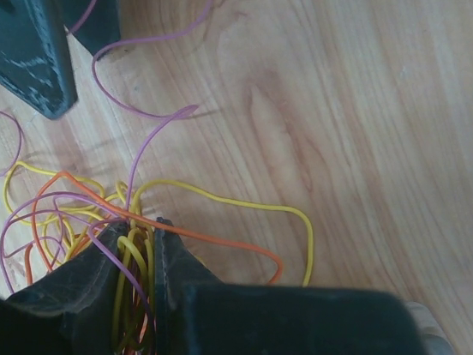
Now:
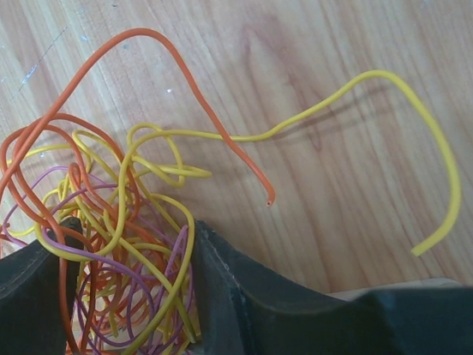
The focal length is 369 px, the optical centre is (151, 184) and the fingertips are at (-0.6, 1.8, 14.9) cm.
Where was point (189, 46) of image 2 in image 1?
[196, 93]
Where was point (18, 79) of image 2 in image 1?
[30, 110]
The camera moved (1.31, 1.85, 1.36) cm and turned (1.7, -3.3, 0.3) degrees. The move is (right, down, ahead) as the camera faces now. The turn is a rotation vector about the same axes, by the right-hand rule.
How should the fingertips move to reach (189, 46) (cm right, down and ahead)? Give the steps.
Match in image 1: (196, 93)
Lens distortion: small
Without the rotation = (196, 93) rotated by (-1.7, 3.3, -0.3) degrees = (217, 104)
Disparity in y = 104 − 46 = 58 px
Pixels from centre = 104 − 184 = -80 px
Depth = (focal length × move down − pixels from centre × move ahead) / disparity = (369 × 1.85 − (-80) × 1.36) / 58 = (682.65 − (-108.8)) / 58 = 791.45 / 58 = 13.6 cm
Right of the camera = (x − centre x) × depth / focal length = (189 − 151) × 13.6 / 369 = 1.4 cm
Down from the camera = (y − centre y) × depth / focal length = (46 − 184) × 13.6 / 369 = -5.1 cm
From the fingertips = (right, down, depth) − fingertips = (1.4, -5.1, 13.6) − (-0.6, 1.8, 14.9) = (2.0, -6.9, -1.3) cm
Between the fingers? no
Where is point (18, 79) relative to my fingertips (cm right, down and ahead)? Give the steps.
Match in image 1: (30, 110)
Lens distortion: small
Without the rotation = (30, 110) rotated by (-1.7, 3.3, -0.3) degrees = (53, 123)
Disparity in y = 123 − 79 = 44 px
Pixels from centre = 123 − 184 = -61 px
Depth = (focal length × move down − pixels from centre × move ahead) / disparity = (369 × 1.85 − (-61) × 1.36) / 44 = (682.65 − (-82.96)) / 44 = 765.61 / 44 = 17.4 cm
Right of the camera = (x − centre x) × depth / focal length = (18 − 151) × 17.4 / 369 = -6.3 cm
Down from the camera = (y − centre y) × depth / focal length = (79 − 184) × 17.4 / 369 = -5.0 cm
From the fingertips = (right, down, depth) − fingertips = (-6.3, -5.0, 17.4) − (-0.6, 1.8, 14.9) = (-5.7, -6.8, 2.5) cm
Between the fingers? no
